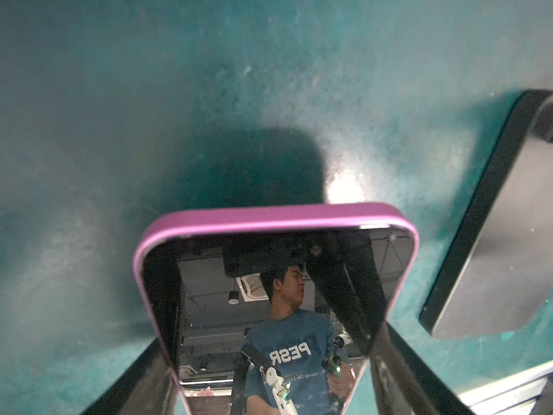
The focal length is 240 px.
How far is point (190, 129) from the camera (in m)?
0.07
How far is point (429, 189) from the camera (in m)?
0.10
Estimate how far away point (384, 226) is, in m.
0.06
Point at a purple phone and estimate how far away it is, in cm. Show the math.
Pixel: (270, 288)
Edges: (149, 315), (391, 307)
Size in the image = √((391 - 149)² + (315 - 307)²) = 242 px
Real size ≈ 7.1 cm
Depth = focal length · real size / size in the image = 240 · 7.1 / 242 = 7.0 cm
